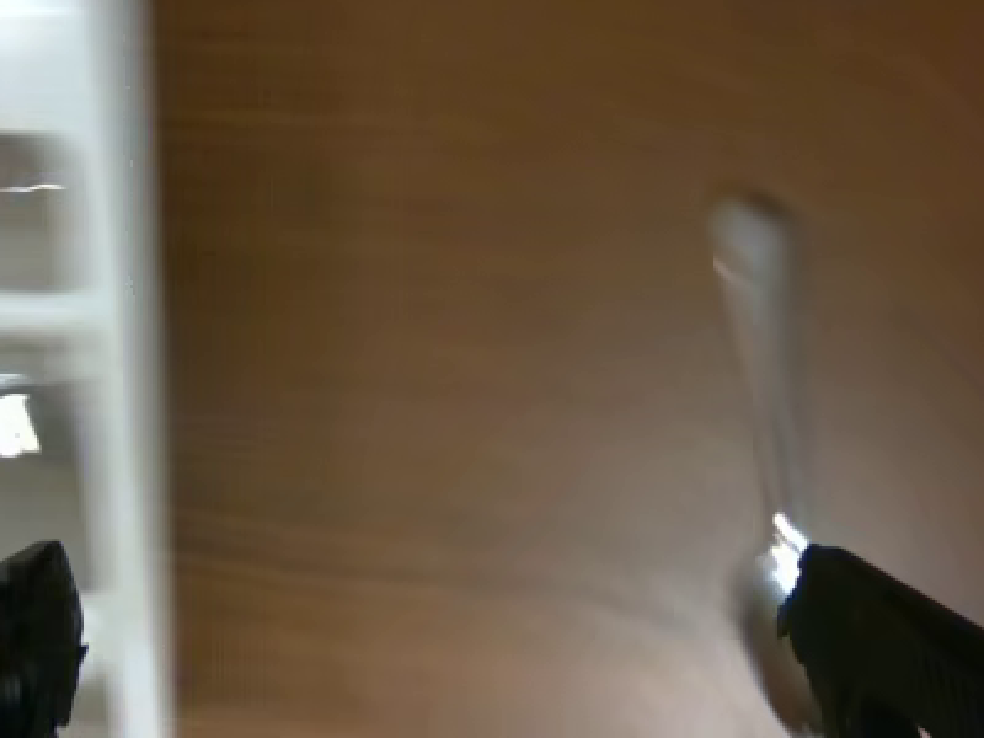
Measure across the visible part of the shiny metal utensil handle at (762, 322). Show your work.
Real size ≈ 12.2 cm
Endpoints: (751, 198), (781, 534)
Size in pixels = √((781 - 751)² + (534 - 198)²) = 337 px
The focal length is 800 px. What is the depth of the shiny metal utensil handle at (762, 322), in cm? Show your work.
Distance from the camera = focal length × real size / size in pixels = 800 × 12.2 / 337 = 29.0 cm
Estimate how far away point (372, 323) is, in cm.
28.3
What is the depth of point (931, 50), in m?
0.246
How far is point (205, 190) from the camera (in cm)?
27.8
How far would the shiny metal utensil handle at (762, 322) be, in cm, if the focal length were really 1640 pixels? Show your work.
Distance from the camera = focal length × real size / size in pixels = 1640 × 12.2 / 337 = 59.4 cm
